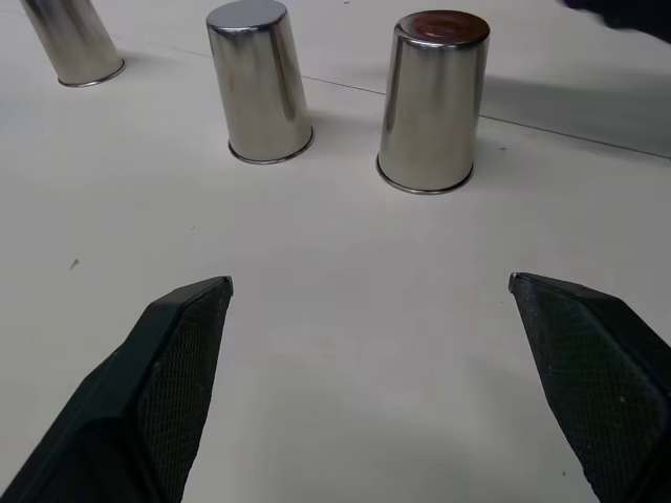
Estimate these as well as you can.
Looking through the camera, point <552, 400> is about 3 in away.
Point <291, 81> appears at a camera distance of 10 in.
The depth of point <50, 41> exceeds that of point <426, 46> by 5 in.
